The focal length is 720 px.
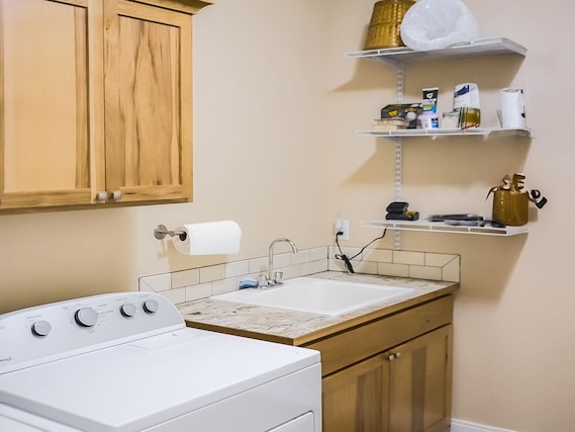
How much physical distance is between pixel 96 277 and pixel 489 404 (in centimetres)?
194

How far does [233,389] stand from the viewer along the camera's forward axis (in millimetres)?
1816

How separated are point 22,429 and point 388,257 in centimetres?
229

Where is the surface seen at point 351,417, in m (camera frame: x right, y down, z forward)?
(0.23, 0.74, 2.64)

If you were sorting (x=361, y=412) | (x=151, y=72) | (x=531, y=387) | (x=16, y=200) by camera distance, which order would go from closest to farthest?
(x=16, y=200) < (x=151, y=72) < (x=361, y=412) < (x=531, y=387)

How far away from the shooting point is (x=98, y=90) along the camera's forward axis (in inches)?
80.4

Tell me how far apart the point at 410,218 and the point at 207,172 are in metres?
1.00

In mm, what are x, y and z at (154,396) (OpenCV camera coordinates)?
(-319, 430, 1717)

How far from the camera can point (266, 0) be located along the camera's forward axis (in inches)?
130

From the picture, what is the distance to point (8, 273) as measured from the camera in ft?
7.30

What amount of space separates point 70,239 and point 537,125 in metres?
2.03

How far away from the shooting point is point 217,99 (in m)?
3.04

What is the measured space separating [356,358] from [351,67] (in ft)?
5.32

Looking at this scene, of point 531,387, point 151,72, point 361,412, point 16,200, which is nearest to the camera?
point 16,200

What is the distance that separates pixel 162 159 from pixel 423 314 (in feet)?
4.77

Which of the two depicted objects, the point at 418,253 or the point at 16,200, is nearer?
the point at 16,200

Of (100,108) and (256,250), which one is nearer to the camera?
(100,108)

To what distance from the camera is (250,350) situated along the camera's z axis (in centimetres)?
216

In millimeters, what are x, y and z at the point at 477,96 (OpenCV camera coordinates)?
(837, -526, 3175)

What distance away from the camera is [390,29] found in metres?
3.30

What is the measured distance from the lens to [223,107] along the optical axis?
10.1 ft

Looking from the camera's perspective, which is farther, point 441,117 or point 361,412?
point 441,117

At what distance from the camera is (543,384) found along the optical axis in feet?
10.6
